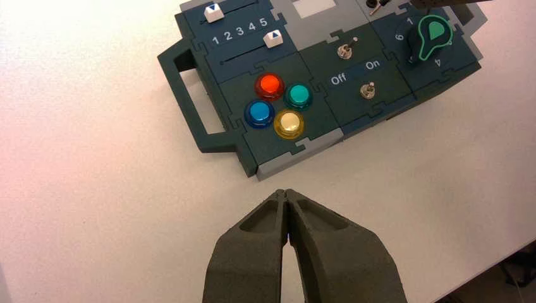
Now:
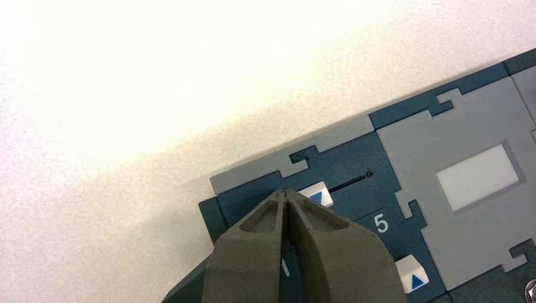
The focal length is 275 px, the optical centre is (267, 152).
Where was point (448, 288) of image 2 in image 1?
[298, 49]
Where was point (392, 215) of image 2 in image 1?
[269, 19]
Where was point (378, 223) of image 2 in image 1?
[261, 22]
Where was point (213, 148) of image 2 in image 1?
hidden
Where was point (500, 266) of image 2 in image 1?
[325, 41]
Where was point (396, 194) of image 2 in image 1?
[270, 10]
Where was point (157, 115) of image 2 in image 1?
[153, 14]
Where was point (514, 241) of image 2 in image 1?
[333, 30]
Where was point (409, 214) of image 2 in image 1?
[278, 18]
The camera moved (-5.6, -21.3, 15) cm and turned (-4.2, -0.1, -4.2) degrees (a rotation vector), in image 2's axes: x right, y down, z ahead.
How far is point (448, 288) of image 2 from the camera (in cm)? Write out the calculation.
Same point in image 1: (298, 49)
Lens distortion: small
Corrected for the turn = (298, 49) rotated by (4.2, 0.1, 4.2) degrees = (308, 28)
Shift in y = 28 - 288 = -260 px
Pixels from centre = 28 - 152 = -124 px
Depth = (focal length * move down - pixels from centre * move ahead) / shift = (275 * (-21.3) - (-124) * 15) / (-260) = (-5857.5 - (-1860)) / (-260) = -3997.5 / (-260) = 15.4 cm
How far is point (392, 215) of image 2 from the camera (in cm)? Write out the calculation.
Same point in image 1: (269, 19)
Lens distortion: small
Corrected for the turn = (269, 19) rotated by (4.2, 0.1, 4.2) degrees = (280, -6)
Shift in y = -6 - 215 = -221 px
Pixels from centre = -6 - 152 = -158 px
Depth = (focal length * move down - pixels from centre * move ahead) / shift = (275 * (-21.3) - (-158) * 15) / (-221) = (-5857.5 - (-2370)) / (-221) = -3487.5 / (-221) = 15.8 cm
